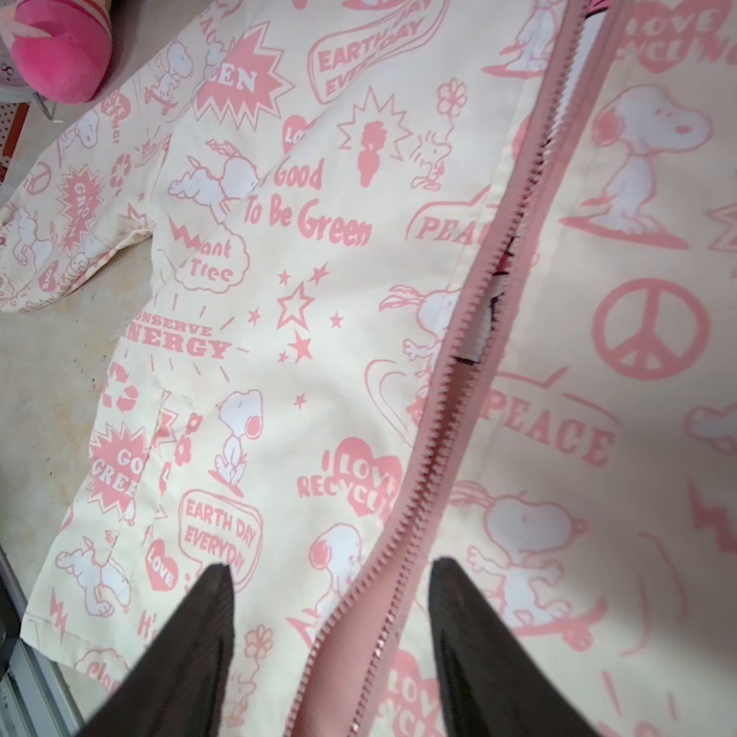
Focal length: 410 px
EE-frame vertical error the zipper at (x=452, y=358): 18 millimeters up
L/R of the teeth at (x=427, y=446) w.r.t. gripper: right
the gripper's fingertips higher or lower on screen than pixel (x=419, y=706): higher
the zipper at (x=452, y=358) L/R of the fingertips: right
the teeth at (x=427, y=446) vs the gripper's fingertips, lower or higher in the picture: higher
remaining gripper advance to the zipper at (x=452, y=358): 81 millimeters
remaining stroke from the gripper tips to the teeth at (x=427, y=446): 69 millimeters
